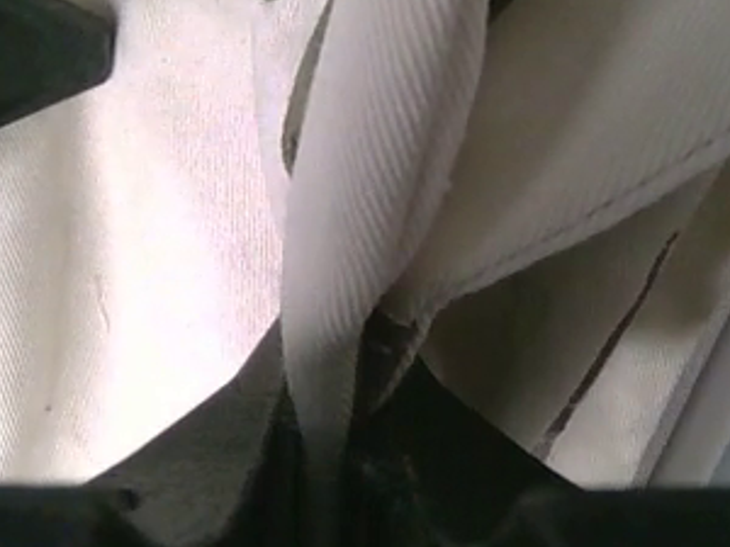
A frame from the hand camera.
Euclidean distance point column 397, row 494 to point column 188, row 8 (m): 0.09
point column 397, row 494 camera depth (m): 0.08
point column 677, row 54 depth value (m): 0.09
further back: point column 188, row 8 or point column 337, row 151: point column 188, row 8
